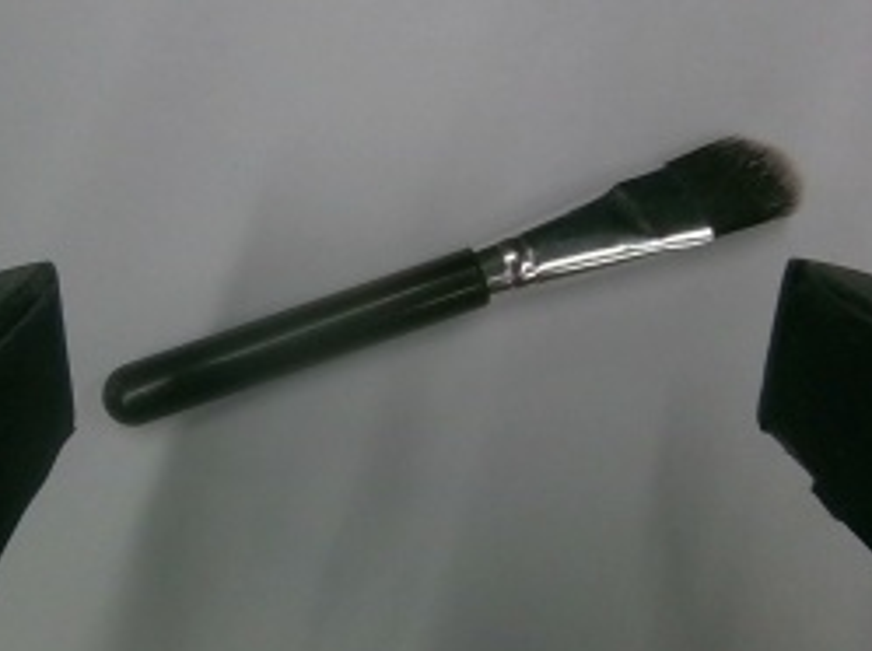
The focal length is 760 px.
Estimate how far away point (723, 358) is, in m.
0.151
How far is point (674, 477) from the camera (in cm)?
14.7
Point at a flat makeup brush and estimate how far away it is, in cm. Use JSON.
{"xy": [418, 299], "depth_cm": 14.4}
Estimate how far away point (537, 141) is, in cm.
15.9
